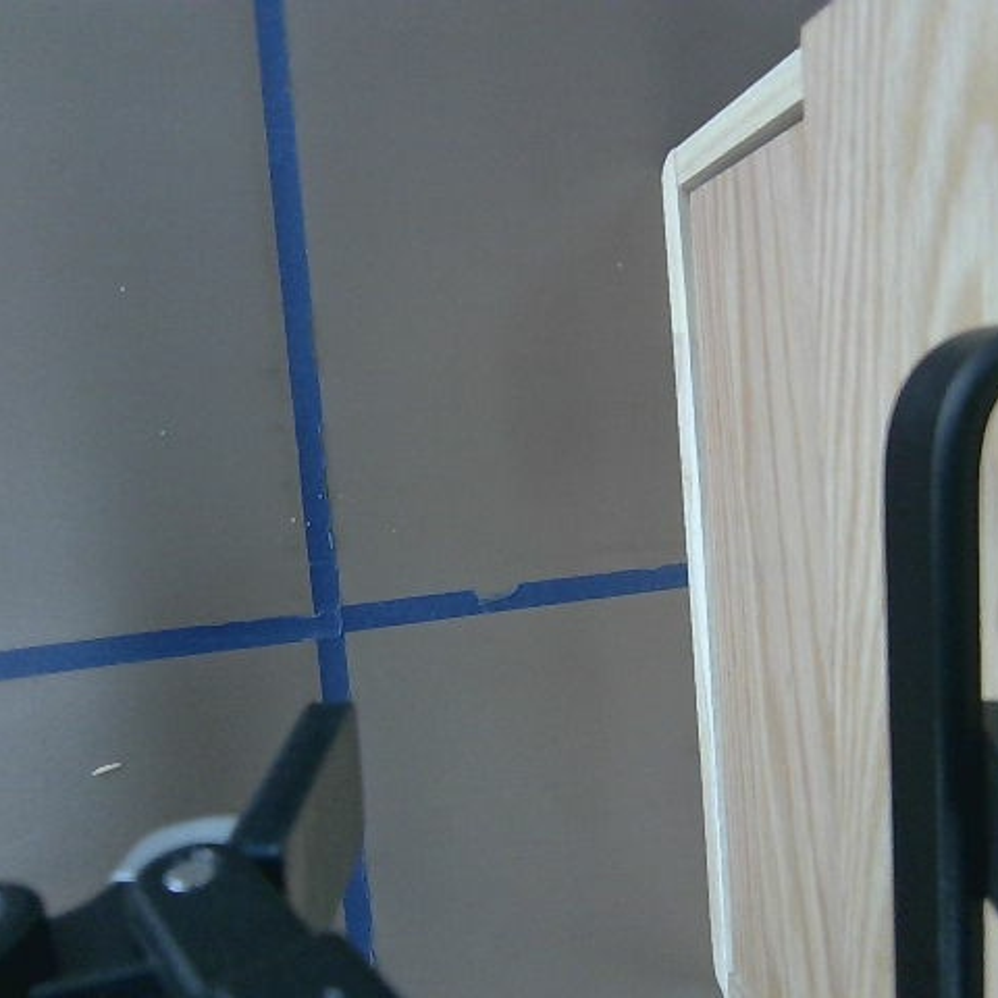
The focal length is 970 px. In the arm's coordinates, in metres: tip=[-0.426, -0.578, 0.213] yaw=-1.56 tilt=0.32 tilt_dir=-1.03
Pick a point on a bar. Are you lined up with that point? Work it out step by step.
Bar: pixel (936, 624)
Where the gripper would land: (468, 577)
Offset right in the image ≈ 0.029 m
Offset up in the image ≈ 0.022 m, after correcting for the viewing angle (in raw pixels, the point is below the landing spot)
Image right, in the arm's axes = (cos(yaw), sin(yaw)) = (cos(-1.56), sin(-1.56)) = (0.011, -1.000)
Image up, in the arm's axes = (-sin(yaw), cos(yaw)) = (1.000, 0.011)
Move = offset right × image right + offset up × image up = 0.029 × (0.011, -1.000) + 0.022 × (1.000, 0.011) = (0.022, -0.029) m
Goal = tip + move = (-0.426, -0.578) + (0.022, -0.029) = (-0.404, -0.607) m
Length of the move = √(0.022² + (-0.029)²) = 0.036 m
Lined up (within 0.02 m)? 0.036 ≥ 0.02, so no
